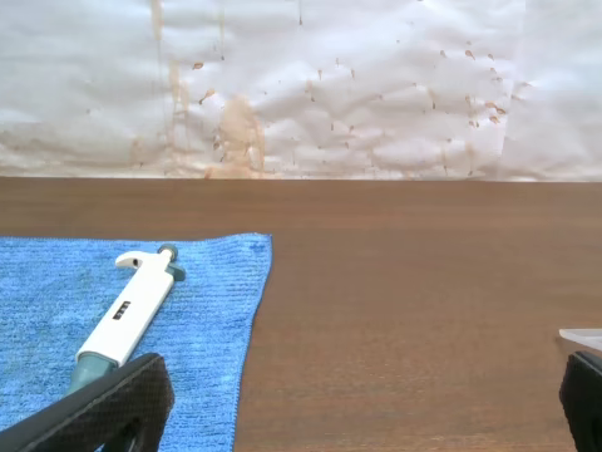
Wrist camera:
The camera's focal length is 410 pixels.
Give me the fingertip distance to the blue cloth seen at (43,283). Reply in plain English. Answer: Measured at the fingertips, my distance to the blue cloth seen at (43,283) is 16.1 inches.
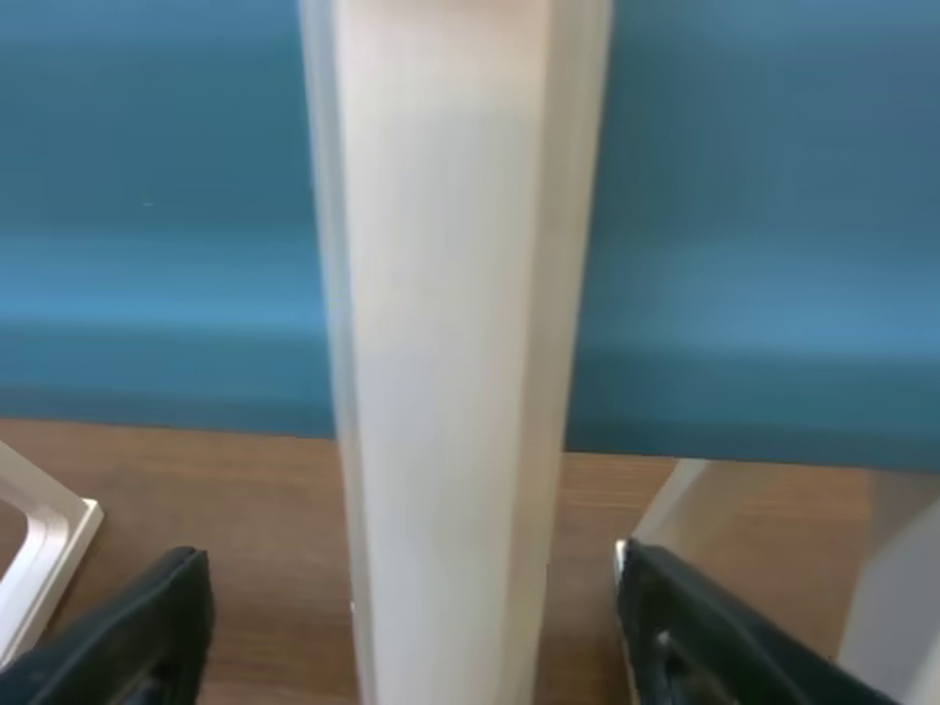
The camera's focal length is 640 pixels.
Give me the fingertip distance to the blue cloth seen at (57,271). Reply in plain English. Answer: Measured at the fingertips, my distance to the blue cloth seen at (57,271) is 2.8 inches.
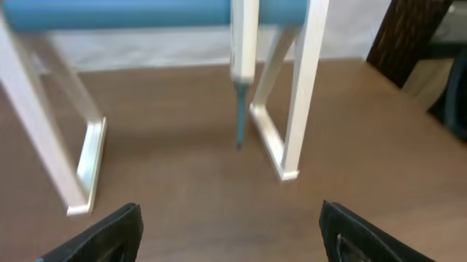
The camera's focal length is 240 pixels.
Give me the fingertip distance to the blue cloth seen at (34,15). Reply in plain English. Answer: Measured at the fingertips, my distance to the blue cloth seen at (34,15) is 8.8 inches.
